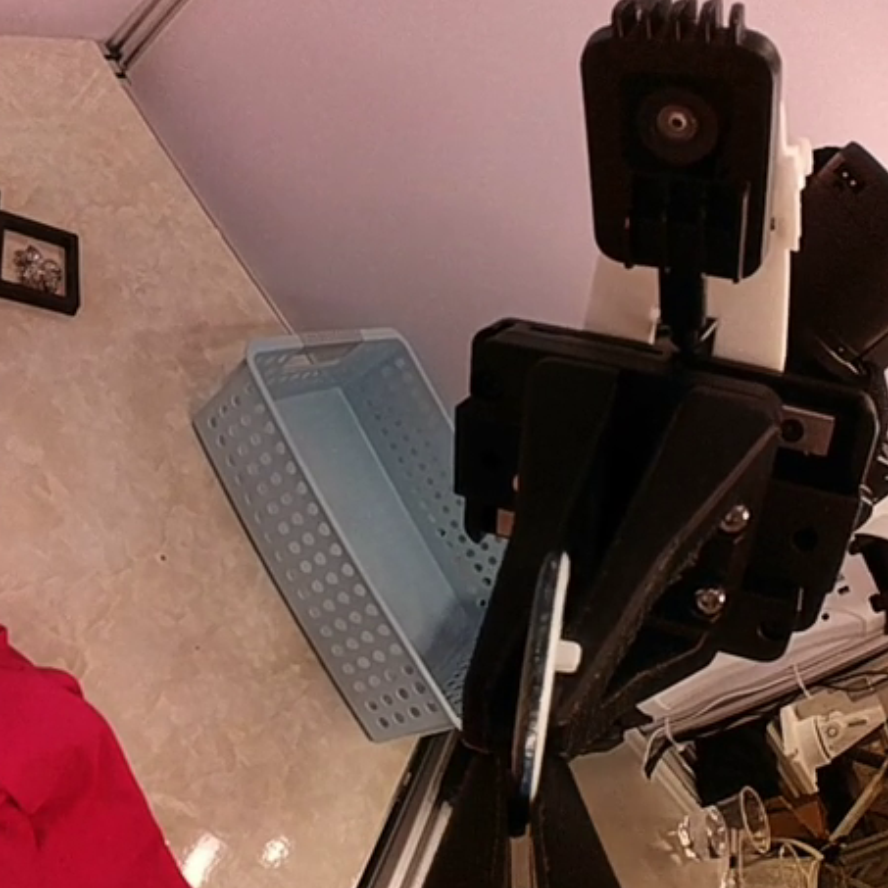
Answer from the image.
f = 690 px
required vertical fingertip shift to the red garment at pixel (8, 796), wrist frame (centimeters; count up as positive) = -11.8
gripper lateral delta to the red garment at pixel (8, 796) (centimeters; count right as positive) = -18.7
